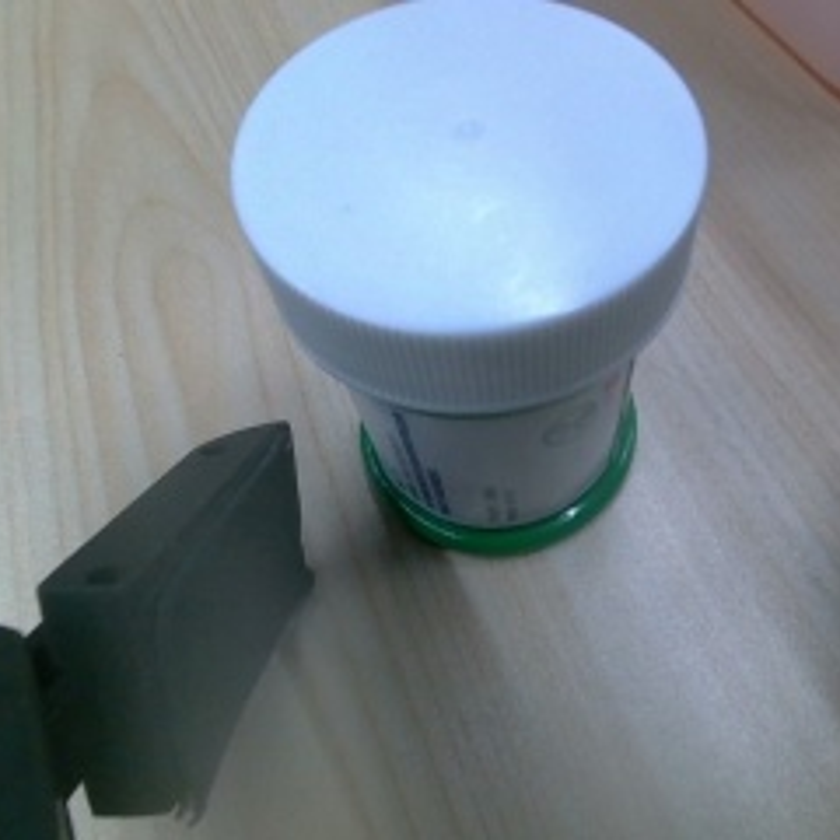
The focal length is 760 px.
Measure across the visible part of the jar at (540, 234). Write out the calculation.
Actual size ≈ 3.8 cm
Edge pixels: (309, 358), (704, 147)
Size in pixels = √((704 - 309)² + (358 - 147)²) = 448 px
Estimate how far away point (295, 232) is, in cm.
6.0
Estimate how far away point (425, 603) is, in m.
0.102
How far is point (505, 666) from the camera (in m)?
0.097
